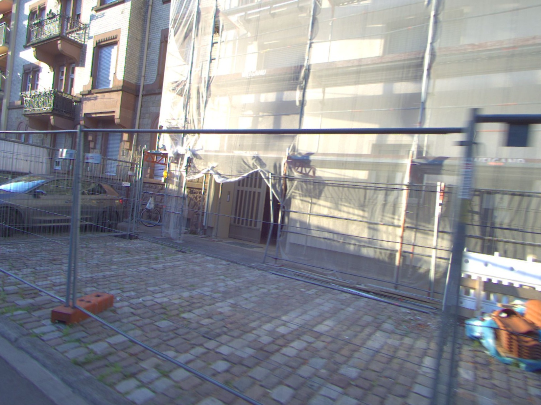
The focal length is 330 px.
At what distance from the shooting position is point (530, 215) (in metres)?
7.04

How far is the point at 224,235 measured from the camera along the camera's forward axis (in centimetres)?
1115

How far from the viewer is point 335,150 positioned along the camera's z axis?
8733 millimetres

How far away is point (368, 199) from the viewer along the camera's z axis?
814 cm

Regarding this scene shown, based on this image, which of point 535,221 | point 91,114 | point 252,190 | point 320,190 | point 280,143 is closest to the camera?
point 535,221

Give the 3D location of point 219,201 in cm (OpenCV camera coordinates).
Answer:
(-166, -3, 1089)

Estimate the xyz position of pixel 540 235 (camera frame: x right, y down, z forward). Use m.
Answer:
(5.20, 0.61, 6.44)

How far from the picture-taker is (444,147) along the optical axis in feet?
24.3

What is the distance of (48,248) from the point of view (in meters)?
6.67

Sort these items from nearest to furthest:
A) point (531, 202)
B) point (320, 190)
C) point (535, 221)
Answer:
point (535, 221) → point (531, 202) → point (320, 190)

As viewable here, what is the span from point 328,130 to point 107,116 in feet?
46.1

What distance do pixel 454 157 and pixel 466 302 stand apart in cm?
244

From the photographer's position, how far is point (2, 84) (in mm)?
20065

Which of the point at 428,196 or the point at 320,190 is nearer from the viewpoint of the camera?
the point at 428,196

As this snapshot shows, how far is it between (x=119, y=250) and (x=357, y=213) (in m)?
5.61

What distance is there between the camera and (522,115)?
1.44m

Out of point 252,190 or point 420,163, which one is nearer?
point 420,163

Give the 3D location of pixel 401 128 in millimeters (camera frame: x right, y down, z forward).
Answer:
(719, -392, 1840)

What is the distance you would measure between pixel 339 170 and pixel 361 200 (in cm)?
93

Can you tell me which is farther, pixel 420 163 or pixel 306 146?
pixel 306 146

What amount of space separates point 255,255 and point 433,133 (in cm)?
691

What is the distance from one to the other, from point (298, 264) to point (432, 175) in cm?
355

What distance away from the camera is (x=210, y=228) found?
36.1 feet
